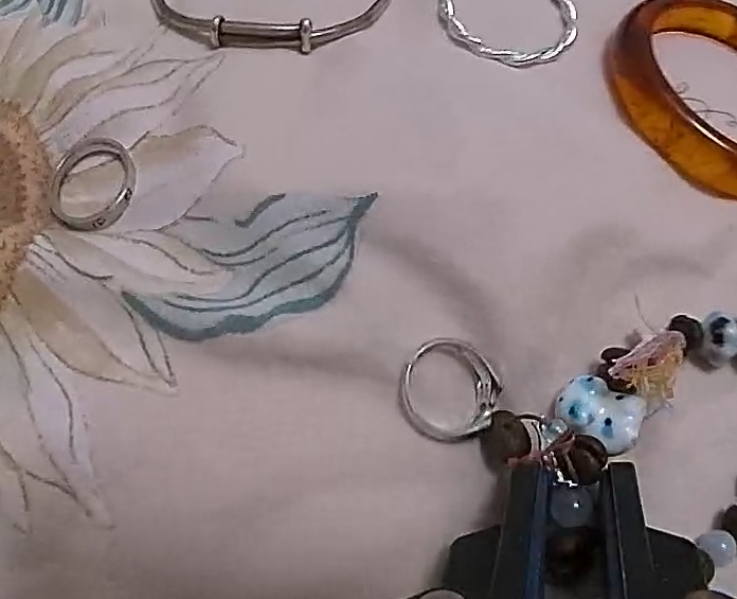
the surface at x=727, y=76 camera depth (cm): 16
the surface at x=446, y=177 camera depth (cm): 14
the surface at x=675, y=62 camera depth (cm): 16
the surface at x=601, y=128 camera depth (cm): 15
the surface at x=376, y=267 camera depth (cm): 13
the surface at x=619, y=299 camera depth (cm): 13
